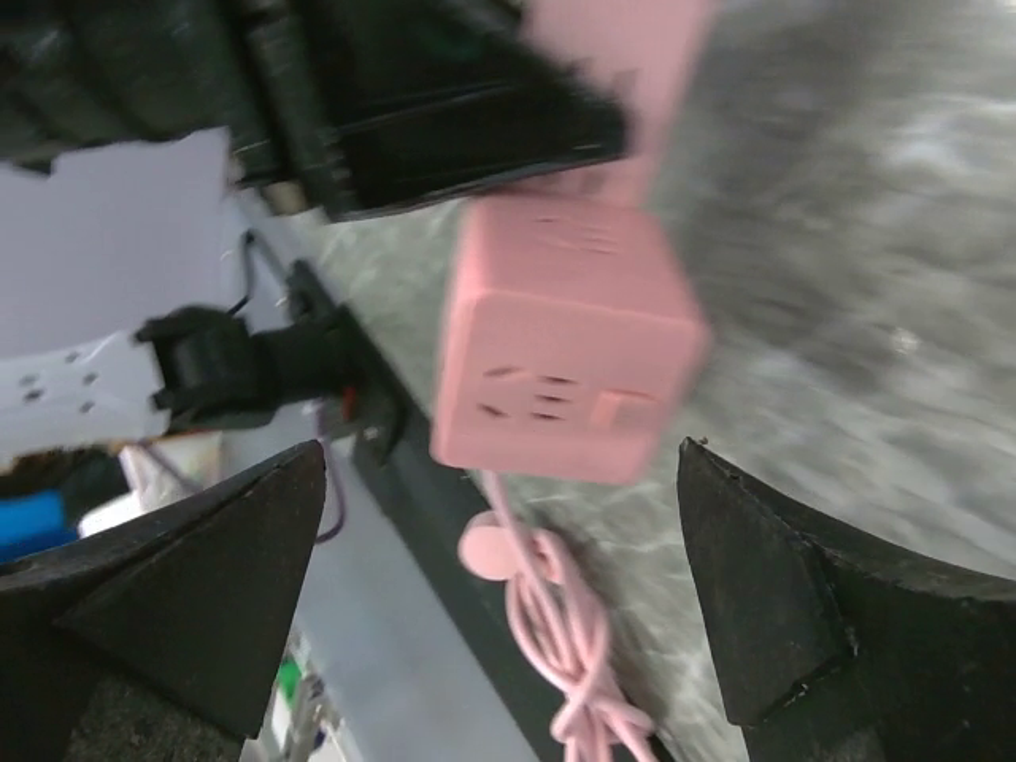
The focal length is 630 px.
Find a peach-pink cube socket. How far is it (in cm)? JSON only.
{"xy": [577, 334], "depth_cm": 14.6}
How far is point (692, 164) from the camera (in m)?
0.247
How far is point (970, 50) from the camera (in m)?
0.174
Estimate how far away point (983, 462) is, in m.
0.191
